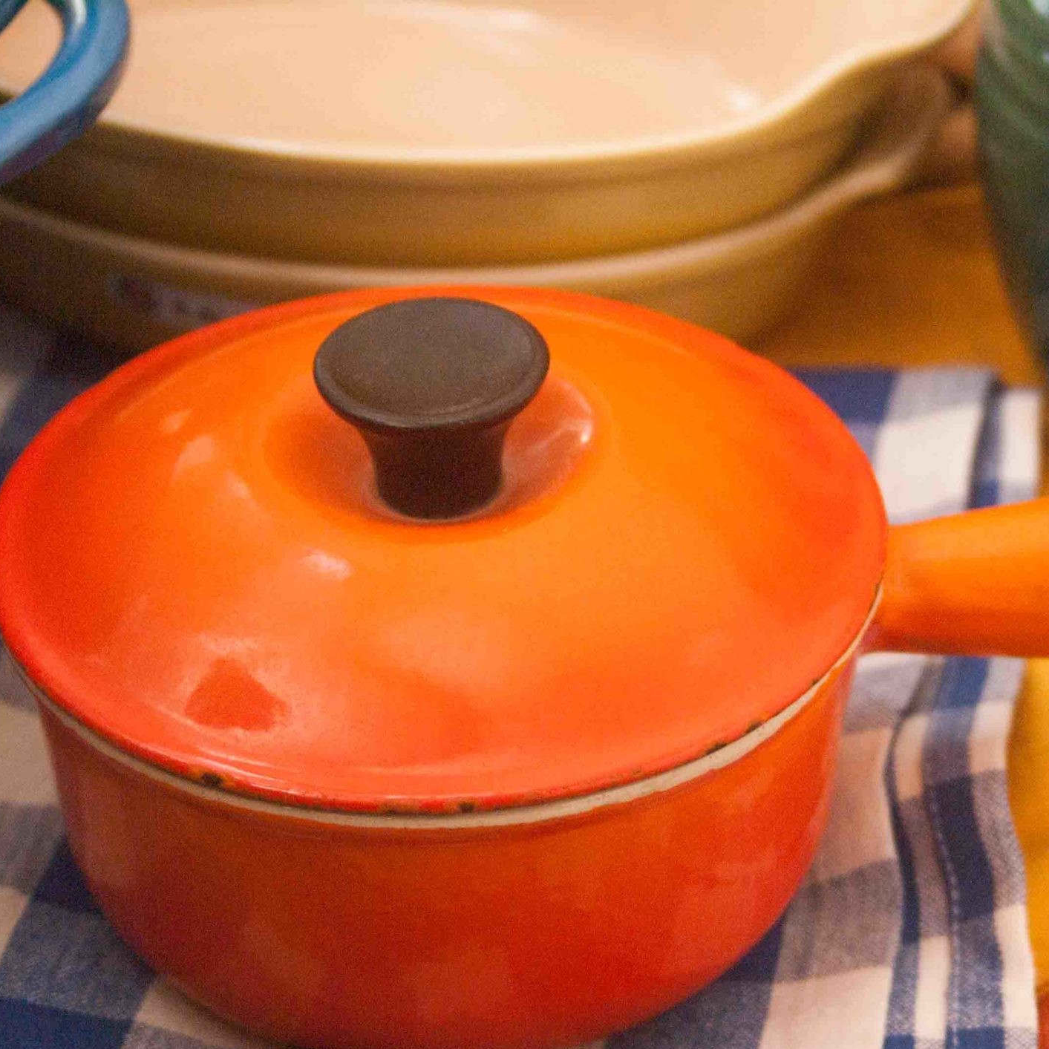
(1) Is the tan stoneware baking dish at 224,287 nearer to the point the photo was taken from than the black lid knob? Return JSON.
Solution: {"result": false}
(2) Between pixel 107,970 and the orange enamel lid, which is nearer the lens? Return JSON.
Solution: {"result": "orange enamel lid"}
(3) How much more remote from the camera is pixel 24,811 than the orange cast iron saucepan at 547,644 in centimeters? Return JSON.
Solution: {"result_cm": 12.1}
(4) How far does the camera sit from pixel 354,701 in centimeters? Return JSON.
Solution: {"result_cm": 47.9}
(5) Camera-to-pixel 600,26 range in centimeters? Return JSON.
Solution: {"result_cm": 84.7}
